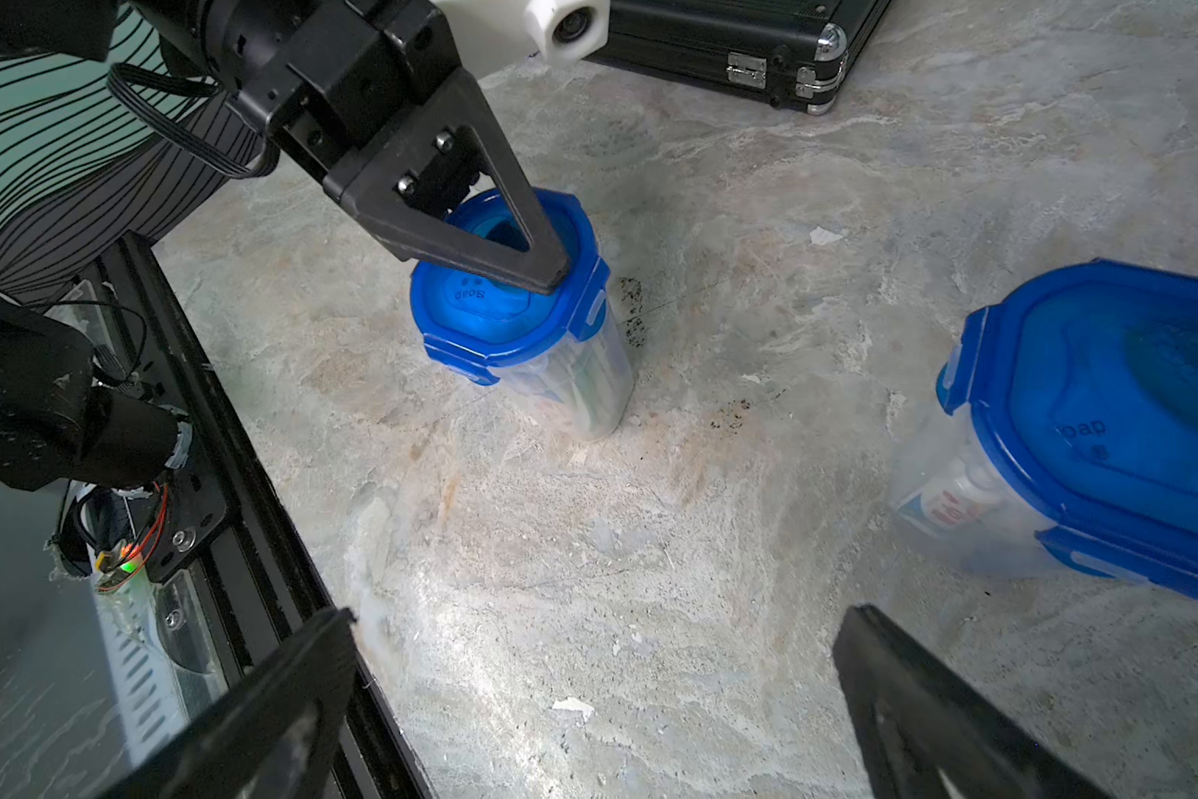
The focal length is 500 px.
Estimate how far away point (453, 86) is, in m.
0.185
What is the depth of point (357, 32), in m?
0.161
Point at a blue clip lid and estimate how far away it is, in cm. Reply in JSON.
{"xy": [1114, 373], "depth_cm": 14.9}
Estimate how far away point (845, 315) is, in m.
0.330
